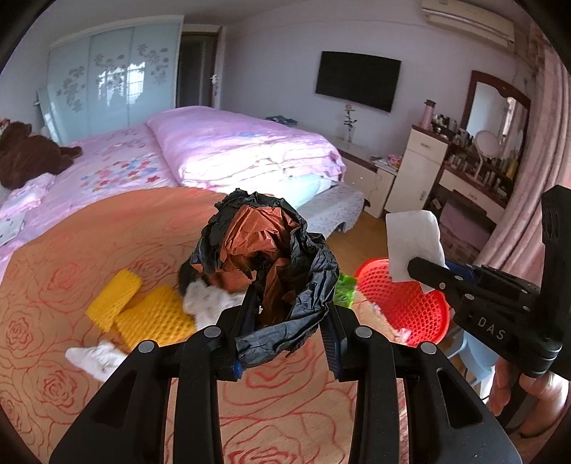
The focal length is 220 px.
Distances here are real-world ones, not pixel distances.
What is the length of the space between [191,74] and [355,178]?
3277 millimetres

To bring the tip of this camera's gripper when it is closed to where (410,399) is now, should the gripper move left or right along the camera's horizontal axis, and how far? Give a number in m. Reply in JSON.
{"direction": "right", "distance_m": 0.043}

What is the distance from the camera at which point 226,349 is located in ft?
0.234

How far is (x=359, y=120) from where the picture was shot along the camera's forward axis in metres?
1.815

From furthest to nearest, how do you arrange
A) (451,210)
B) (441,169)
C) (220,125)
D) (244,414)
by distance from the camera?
(451,210), (441,169), (220,125), (244,414)

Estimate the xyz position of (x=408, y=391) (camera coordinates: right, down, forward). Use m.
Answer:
(0.044, 0.054, 0.055)

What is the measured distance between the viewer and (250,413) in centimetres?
14.4

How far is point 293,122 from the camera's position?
2326 millimetres

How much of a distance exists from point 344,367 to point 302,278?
47 mm

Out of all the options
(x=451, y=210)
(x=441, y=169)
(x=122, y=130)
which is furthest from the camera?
(x=122, y=130)

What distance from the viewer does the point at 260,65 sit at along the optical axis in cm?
247.7

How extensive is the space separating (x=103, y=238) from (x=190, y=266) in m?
0.217

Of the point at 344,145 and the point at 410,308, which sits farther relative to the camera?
the point at 344,145

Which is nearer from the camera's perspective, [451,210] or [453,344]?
[453,344]

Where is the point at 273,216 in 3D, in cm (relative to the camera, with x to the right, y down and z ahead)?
(-0.6, -1.1, 11.1)

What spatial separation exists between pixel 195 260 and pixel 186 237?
20.9 cm

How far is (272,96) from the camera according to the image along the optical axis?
2571 mm

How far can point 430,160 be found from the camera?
116.5 centimetres

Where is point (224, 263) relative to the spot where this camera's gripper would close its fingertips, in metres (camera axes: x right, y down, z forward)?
(-0.032, -0.021, -0.018)

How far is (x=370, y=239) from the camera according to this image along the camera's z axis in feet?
4.611

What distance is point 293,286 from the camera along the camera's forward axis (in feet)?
0.339

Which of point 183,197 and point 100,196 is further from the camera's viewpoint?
point 100,196

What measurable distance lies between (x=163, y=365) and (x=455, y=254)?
1744mm

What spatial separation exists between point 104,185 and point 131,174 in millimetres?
137

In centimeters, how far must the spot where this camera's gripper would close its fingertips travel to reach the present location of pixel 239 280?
9.0

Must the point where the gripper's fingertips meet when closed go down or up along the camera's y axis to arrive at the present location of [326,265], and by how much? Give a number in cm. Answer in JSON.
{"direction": "up", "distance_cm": 2.2}

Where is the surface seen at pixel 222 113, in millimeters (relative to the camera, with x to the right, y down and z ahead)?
(-484, -957, 1452)
